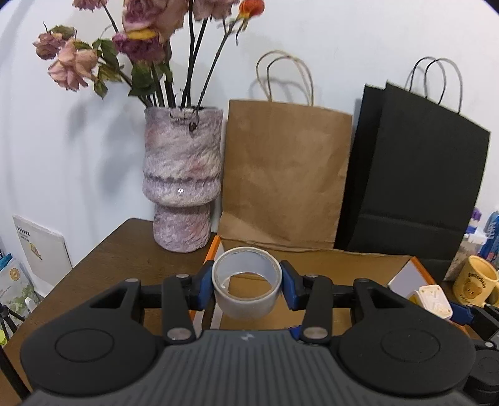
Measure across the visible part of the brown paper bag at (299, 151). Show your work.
Actual size ≈ 20.4 cm
Edges: (225, 144), (348, 157)
Apparent size = √((348 - 225)² + (157 - 144)²) = 124 px
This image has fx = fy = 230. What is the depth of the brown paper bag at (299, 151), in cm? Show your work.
Depth = focal length · actual size / apparent size = 230 · 20.4 / 124 = 37.8 cm
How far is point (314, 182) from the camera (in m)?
0.36
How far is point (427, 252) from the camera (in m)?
0.32
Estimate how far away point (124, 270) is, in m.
0.33
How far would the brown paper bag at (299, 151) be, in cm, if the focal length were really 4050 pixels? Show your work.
Depth = focal length · actual size / apparent size = 4050 · 20.4 / 124 = 666.3 cm
